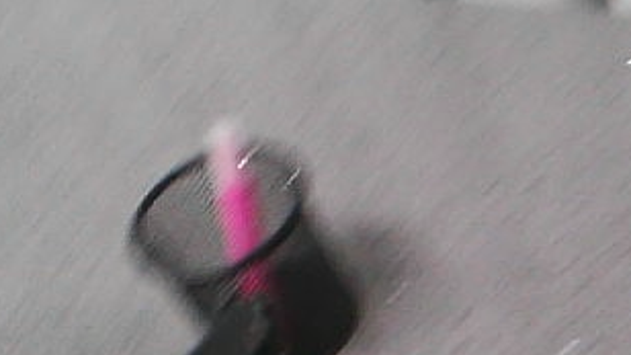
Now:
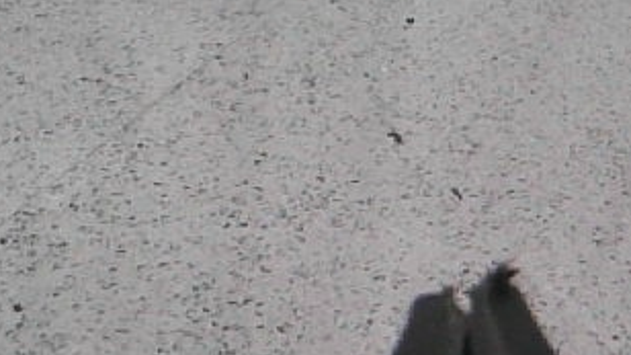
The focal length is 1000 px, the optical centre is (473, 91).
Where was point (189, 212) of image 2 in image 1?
out of view
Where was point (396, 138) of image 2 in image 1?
out of view
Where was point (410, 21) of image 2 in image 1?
out of view
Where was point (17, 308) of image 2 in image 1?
out of view
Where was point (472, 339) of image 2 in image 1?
on the gripper
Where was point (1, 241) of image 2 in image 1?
out of view
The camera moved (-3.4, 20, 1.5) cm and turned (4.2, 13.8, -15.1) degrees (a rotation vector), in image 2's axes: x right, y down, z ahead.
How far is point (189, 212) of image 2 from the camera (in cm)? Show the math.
In image 1: out of view, so can't triangulate
Depth by eye ≈ 34.6 cm
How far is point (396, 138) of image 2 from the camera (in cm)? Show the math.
In image 1: out of view, so can't triangulate
Depth by eye ≈ 39.4 cm
